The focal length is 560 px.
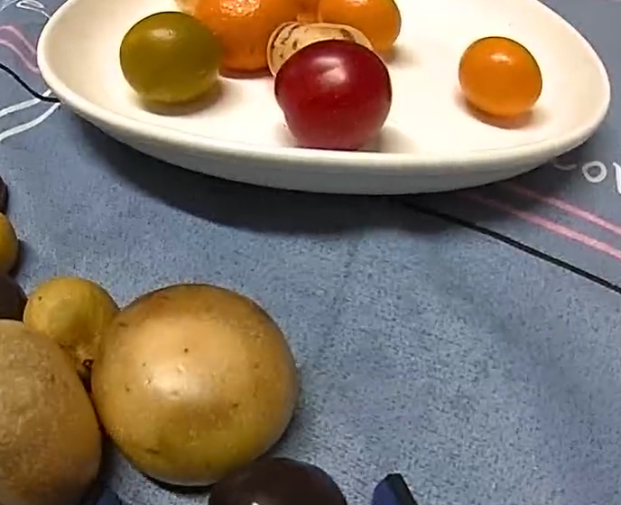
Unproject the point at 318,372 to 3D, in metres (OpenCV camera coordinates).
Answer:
(0.002, 0.030, 0.138)

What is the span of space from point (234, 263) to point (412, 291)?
0.172ft

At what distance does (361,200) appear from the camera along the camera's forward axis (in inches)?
7.16

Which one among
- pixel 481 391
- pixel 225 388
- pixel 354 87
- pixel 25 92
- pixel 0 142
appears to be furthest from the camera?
pixel 25 92

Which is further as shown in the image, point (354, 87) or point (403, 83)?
point (403, 83)

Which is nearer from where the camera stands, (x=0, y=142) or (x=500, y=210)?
(x=500, y=210)

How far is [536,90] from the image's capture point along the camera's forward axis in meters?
0.205

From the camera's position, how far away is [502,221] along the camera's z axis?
179mm

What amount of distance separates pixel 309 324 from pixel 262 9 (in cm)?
14.0

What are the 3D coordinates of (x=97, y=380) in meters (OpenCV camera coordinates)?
(-0.044, 0.026, 0.106)

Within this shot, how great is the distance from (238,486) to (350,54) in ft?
0.443

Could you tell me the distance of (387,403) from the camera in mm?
132

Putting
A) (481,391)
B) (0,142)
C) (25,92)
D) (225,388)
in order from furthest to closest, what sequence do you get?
1. (25,92)
2. (0,142)
3. (481,391)
4. (225,388)

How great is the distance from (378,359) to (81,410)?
0.249 ft

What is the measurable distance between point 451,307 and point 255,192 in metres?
0.075

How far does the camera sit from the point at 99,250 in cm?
16.5

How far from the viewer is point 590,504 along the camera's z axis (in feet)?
0.372

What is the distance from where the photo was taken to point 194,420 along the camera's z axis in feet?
0.328

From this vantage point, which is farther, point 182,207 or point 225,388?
point 182,207

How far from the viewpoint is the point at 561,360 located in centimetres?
14.2

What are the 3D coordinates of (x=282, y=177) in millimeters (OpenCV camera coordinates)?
(-8, -21, 158)

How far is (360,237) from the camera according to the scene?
0.170m

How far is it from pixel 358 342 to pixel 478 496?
0.165ft
